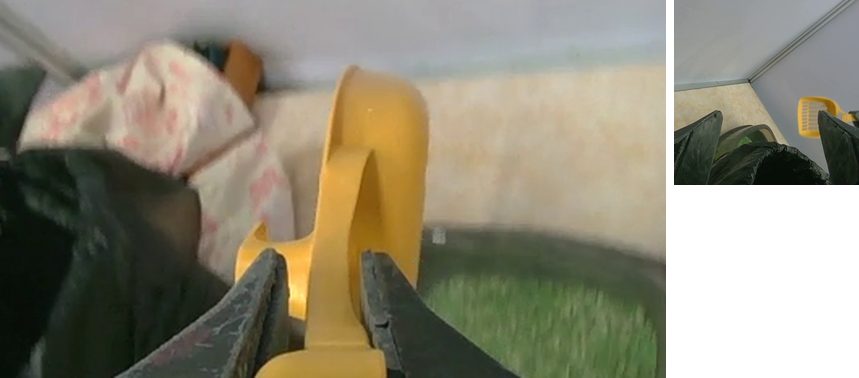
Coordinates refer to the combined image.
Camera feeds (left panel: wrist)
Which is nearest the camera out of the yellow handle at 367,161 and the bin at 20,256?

yellow handle

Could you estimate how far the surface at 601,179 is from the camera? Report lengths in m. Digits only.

0.515

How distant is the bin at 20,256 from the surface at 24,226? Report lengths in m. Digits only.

0.027

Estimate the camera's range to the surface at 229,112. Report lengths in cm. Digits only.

76.5

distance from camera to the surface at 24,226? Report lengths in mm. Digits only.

496

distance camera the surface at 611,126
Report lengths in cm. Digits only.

53.1

